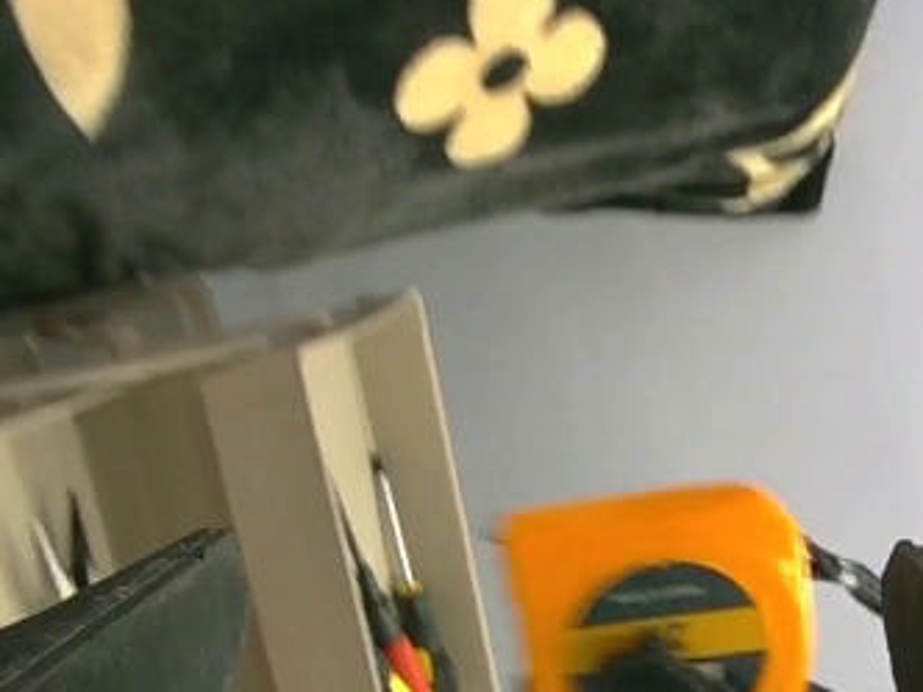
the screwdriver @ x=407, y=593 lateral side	Left.
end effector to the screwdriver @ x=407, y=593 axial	22 centimetres.
